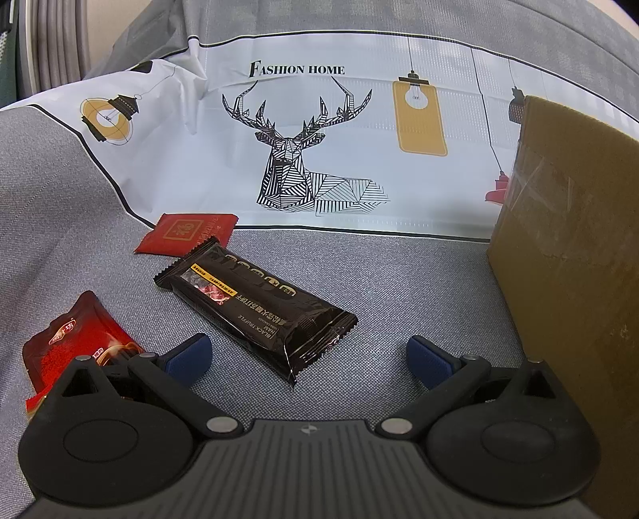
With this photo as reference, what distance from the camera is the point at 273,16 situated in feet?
1.058

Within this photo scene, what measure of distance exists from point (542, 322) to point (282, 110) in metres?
0.345

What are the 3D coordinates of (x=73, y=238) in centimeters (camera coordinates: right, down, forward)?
(-19.8, -2.5, 18.9)

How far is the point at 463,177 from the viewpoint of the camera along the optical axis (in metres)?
0.296

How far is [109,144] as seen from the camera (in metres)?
0.211

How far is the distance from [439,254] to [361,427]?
185 mm

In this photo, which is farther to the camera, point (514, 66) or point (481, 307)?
point (514, 66)

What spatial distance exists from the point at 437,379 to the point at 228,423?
3.31 inches

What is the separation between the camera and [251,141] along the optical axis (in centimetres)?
32.4

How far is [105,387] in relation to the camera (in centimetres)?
6.6

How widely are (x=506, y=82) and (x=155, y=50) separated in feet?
1.818

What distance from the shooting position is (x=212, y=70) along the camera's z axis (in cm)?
33.9

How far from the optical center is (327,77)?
12.86 inches

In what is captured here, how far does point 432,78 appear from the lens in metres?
0.316

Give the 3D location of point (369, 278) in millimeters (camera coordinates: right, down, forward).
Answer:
(39, 6, 197)

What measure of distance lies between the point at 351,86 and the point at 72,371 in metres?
0.390

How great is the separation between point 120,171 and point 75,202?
0.062 m

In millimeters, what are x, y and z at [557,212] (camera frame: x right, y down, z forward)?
(138, -31, 122)

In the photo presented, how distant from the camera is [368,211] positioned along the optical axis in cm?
26.2

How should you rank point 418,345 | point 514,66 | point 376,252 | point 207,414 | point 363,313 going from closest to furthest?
point 207,414 < point 418,345 < point 363,313 < point 376,252 < point 514,66

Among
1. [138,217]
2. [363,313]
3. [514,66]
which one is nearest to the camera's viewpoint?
[363,313]

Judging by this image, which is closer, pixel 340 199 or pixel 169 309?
pixel 169 309
